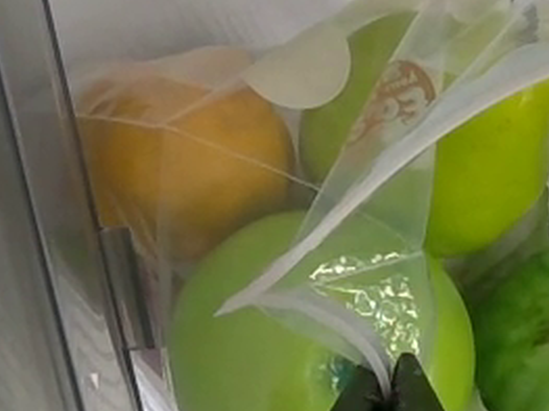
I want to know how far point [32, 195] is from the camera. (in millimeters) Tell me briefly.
The distance between the lens and point [32, 195] is 302 mm.
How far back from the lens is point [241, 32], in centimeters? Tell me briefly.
Point [241, 32] lies at roughly 32.6 cm from the camera.
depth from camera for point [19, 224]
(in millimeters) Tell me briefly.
In this image, the depth of point [19, 224] is roughly 301 mm.
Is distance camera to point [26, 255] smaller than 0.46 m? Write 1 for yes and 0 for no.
1
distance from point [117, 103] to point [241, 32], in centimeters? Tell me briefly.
A string stretched from point [117, 103] to point [241, 32] would measure 6.0 cm.
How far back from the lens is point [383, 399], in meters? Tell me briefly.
Looking through the camera, point [383, 399] is about 0.117 m away.
